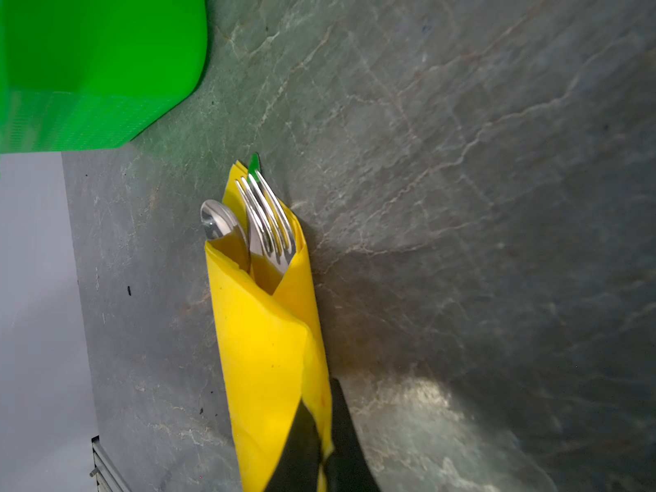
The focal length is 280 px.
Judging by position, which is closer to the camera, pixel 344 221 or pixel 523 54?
pixel 523 54

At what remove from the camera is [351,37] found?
0.353 feet

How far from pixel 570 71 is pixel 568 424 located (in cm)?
8.9

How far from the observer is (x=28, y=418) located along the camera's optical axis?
0.473 metres

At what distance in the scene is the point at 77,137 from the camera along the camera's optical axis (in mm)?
204

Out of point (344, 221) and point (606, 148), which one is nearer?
point (606, 148)

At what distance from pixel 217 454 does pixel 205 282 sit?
12.4 centimetres

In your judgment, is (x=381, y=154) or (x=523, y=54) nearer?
(x=523, y=54)

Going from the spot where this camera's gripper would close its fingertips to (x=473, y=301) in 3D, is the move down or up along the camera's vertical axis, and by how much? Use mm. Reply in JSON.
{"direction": "up", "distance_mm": 31}

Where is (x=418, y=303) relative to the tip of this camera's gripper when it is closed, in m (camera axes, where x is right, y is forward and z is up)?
(0.036, 0.007, 0.028)

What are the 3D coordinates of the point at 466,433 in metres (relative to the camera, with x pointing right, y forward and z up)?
(0.047, 0.097, -0.059)

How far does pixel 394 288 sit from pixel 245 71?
0.134 m

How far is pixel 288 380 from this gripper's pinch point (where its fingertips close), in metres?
0.017

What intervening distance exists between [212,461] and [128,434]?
0.243 meters

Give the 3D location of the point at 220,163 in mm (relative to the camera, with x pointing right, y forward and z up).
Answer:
(-68, 173, 49)

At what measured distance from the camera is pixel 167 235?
0.769ft

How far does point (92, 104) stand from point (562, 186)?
0.724ft

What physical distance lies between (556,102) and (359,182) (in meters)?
0.062

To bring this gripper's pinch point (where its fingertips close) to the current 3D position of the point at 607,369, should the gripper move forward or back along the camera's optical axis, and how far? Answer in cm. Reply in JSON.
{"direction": "back", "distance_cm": 2.2}

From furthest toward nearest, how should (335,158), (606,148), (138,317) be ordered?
(138,317)
(335,158)
(606,148)

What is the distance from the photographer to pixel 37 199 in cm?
49.2

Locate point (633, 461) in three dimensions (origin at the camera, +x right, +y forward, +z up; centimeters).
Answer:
(7.6, 7.3, -5.1)

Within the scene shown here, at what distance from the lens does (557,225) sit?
0.076 m

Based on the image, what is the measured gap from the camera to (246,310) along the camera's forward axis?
0.403 ft

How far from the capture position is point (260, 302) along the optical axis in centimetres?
11.5

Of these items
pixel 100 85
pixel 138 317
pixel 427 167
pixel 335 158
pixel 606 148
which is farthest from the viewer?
pixel 138 317

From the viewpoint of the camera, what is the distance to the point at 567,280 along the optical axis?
0.076 meters
